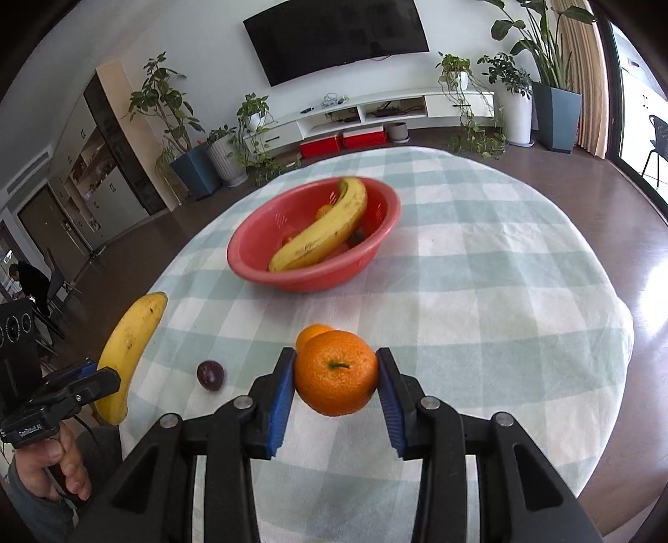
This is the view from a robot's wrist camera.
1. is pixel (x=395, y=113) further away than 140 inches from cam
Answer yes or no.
No
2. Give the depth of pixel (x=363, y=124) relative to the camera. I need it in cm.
163.3 centimetres
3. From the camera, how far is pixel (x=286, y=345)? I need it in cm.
23.4 centimetres
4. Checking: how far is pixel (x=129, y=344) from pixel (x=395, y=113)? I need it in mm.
2101 millimetres
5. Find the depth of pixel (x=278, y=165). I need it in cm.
198.0 centimetres
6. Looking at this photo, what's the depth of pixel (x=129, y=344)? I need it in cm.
13.5 centimetres
